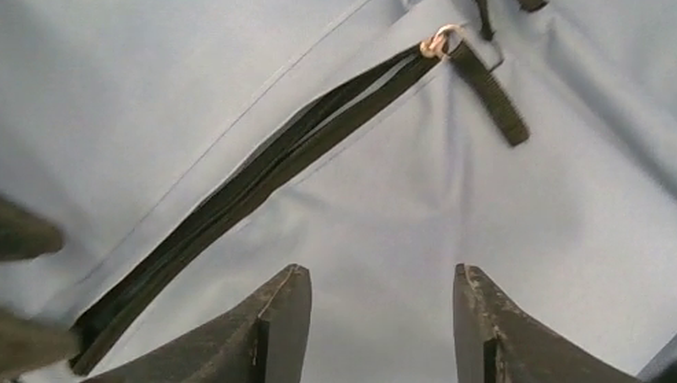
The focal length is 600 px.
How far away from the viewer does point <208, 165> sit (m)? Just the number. 0.262
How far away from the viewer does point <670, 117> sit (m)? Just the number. 0.205
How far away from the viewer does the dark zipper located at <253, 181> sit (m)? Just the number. 0.244
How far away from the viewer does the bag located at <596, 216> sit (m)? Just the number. 0.203
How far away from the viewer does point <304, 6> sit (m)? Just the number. 0.261
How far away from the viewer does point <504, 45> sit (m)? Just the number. 0.228
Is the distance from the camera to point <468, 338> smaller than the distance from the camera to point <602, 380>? Nope.
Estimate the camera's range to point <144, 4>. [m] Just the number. 0.277
